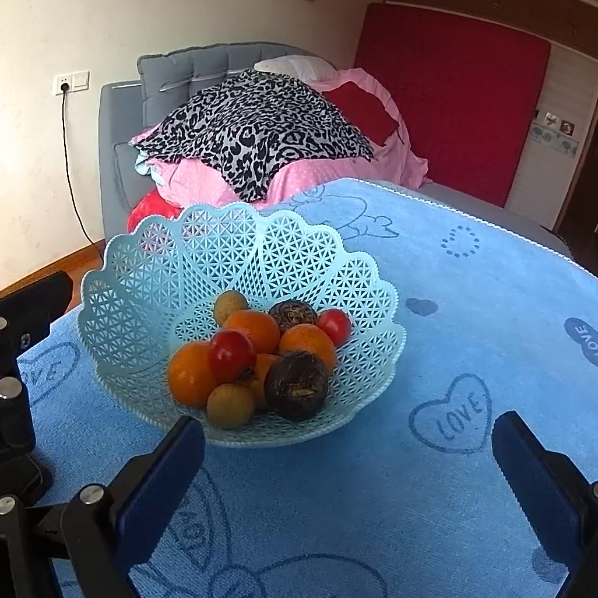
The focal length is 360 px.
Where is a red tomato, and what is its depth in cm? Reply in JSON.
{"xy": [233, 357], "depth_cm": 18.5}
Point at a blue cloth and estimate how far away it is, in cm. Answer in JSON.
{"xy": [382, 544], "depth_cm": 16.5}
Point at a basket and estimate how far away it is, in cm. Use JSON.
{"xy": [148, 302], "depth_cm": 24.2}
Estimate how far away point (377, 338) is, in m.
0.251
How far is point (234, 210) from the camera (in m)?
0.293
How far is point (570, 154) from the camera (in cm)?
281.5
